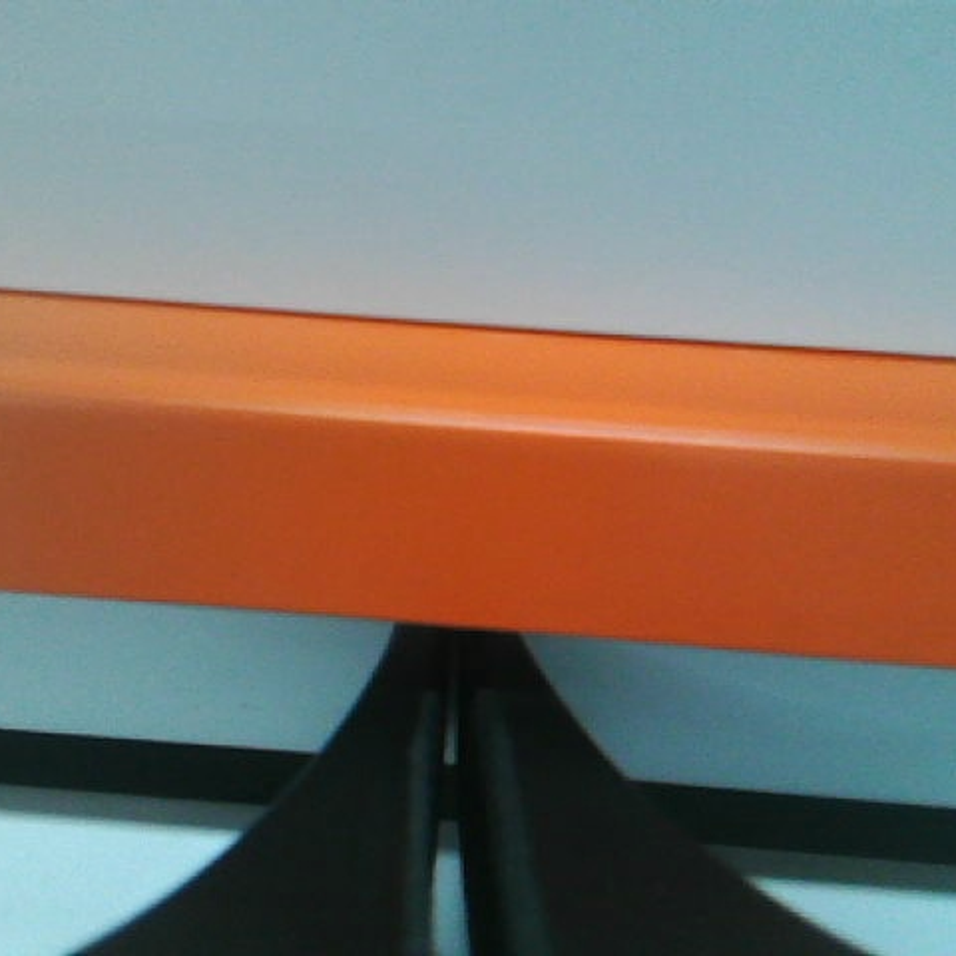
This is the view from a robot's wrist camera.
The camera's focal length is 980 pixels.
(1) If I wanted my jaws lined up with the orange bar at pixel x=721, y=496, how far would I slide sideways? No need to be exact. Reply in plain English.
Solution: To line the gripper up with the orange bar at pixel x=721, y=496, it needs to move 2 centimeters right.
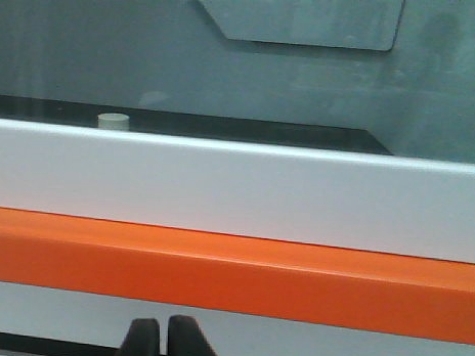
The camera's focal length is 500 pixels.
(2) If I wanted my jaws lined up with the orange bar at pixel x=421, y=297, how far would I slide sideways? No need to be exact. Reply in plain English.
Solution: To line the gripper up with the orange bar at pixel x=421, y=297, it needs to move 10 centimeters right.
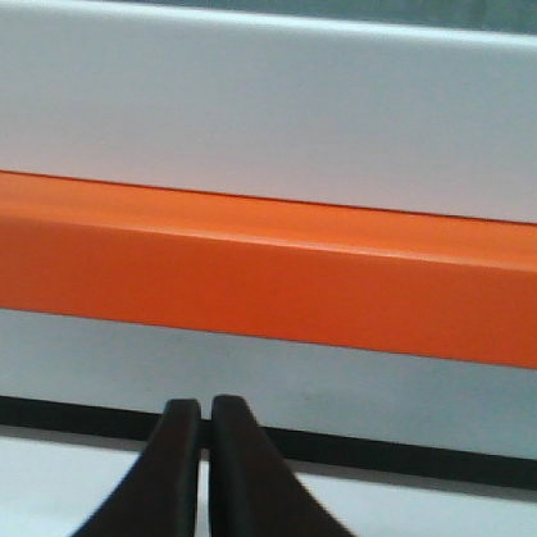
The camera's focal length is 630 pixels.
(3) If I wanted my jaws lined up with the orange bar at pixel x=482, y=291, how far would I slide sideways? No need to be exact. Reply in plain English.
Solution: To line the gripper up with the orange bar at pixel x=482, y=291, it needs to move 6 centimeters right.
